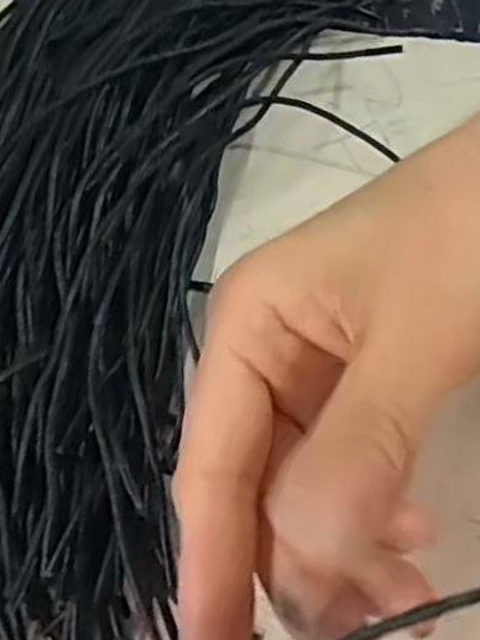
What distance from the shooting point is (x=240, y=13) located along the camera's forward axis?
29.9 centimetres

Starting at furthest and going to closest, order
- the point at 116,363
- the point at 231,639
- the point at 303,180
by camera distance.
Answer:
1. the point at 303,180
2. the point at 116,363
3. the point at 231,639

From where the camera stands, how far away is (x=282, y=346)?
6.90 inches

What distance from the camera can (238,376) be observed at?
6.87 inches

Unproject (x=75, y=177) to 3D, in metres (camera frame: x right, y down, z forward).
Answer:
(-0.057, -0.050, 0.278)

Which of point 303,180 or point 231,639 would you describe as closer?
point 231,639

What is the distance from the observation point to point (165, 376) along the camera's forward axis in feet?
0.886

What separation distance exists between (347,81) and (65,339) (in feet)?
0.501

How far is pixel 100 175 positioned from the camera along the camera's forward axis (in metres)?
0.279

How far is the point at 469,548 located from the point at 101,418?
120mm

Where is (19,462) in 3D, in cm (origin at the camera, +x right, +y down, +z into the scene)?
(-6.4, 4.1, 25.2)

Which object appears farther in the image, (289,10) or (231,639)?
(289,10)

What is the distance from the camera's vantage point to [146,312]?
0.903 ft

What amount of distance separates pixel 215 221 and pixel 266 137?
0.134 ft

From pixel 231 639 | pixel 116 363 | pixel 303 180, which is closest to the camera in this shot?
pixel 231 639

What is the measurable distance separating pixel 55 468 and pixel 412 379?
132 millimetres

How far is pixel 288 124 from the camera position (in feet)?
1.017

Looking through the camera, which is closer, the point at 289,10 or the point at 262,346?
the point at 262,346

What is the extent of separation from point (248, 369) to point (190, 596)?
0.046 meters

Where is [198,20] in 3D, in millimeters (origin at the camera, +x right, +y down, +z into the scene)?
(-16, -114, 293)

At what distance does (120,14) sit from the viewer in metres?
0.294

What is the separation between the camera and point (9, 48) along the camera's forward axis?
292 millimetres

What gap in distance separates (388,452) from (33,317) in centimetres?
14.9
